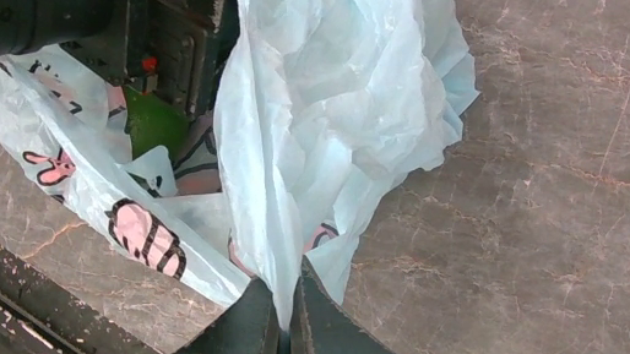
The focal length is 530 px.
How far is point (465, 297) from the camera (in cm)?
29.7
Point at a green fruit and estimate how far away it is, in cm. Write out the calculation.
Position in the image: (158, 126)
Edges: (127, 122), (188, 126)
Size in pixels = √((188 - 127)² + (126 - 122)²) = 61 px
Physical size ≈ 3.7 cm
Depth = focal length × physical size / size in pixels = 530 × 3.7 / 61 = 32.1 cm
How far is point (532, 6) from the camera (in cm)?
32.8
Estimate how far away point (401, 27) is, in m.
0.186
